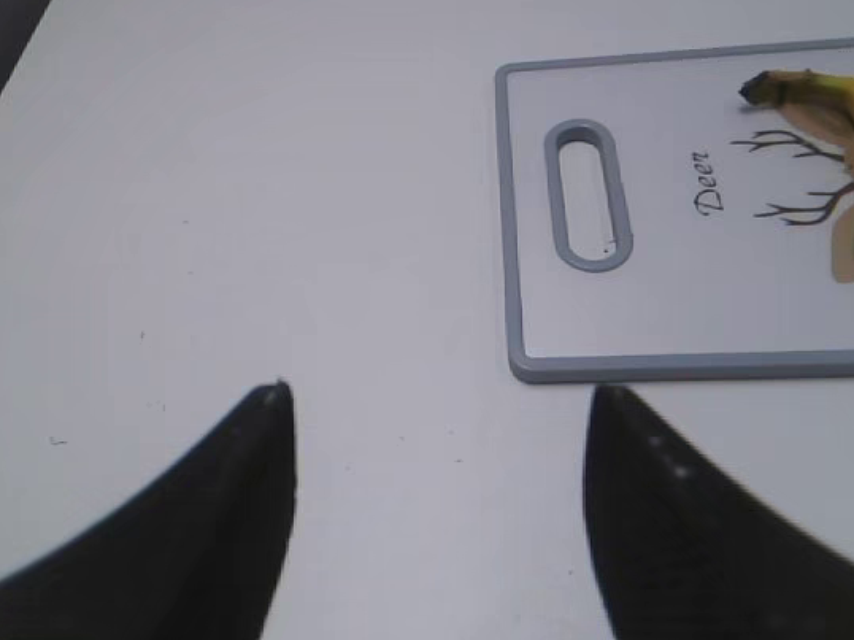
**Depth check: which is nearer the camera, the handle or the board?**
board

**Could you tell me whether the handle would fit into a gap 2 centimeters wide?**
Nope.

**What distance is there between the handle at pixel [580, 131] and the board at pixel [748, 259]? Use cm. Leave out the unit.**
12.4

